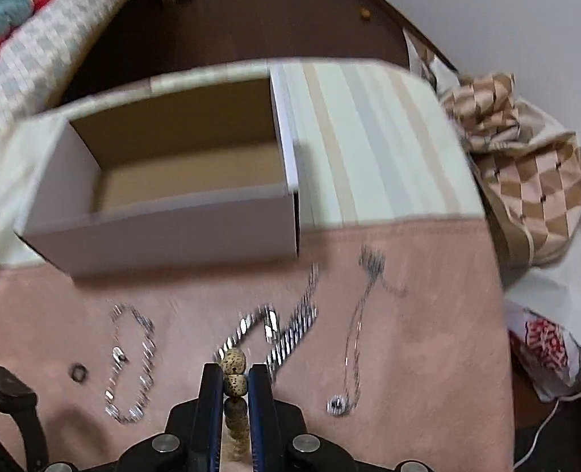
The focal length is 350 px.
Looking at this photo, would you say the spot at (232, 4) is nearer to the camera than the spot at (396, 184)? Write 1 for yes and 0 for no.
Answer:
0
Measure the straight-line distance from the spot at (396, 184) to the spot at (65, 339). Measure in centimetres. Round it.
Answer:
28
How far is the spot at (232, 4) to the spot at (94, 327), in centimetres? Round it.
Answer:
191
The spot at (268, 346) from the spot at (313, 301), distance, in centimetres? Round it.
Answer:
4
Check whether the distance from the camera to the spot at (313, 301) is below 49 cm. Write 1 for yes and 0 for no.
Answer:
1
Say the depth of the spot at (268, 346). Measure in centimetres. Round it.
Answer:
20
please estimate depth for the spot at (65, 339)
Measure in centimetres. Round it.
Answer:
21
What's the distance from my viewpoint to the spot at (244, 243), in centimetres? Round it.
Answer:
22
